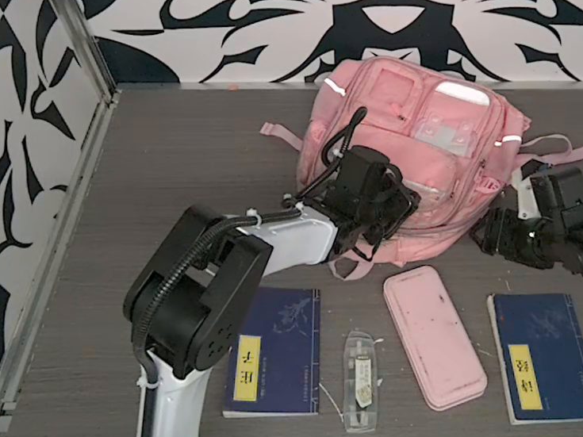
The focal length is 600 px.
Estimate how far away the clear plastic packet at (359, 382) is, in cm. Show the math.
Physical size: about 14.3 cm
Edge pixels: (359, 328), (359, 435)
Apparent size = 435 - 328 = 107 px
Distance from the camera = focal length * physical size / apparent size = 600 * 14.3 / 107 = 80.2 cm
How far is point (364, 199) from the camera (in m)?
0.79
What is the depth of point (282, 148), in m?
1.13
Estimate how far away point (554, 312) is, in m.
0.93
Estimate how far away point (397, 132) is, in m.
1.11
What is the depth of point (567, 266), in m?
0.70
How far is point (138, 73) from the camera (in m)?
1.26
